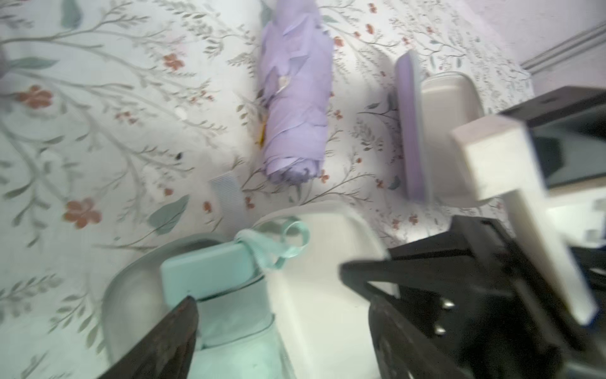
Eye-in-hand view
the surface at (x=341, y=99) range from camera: 24.4 cm
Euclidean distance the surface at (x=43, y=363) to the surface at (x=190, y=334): 10.5 cm
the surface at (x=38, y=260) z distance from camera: 12.2 cm
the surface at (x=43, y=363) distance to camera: 11.7 cm
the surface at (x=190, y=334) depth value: 8.8 cm
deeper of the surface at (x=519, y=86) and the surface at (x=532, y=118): the surface at (x=519, y=86)
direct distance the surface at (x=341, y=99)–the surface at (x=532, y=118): 17.6 cm
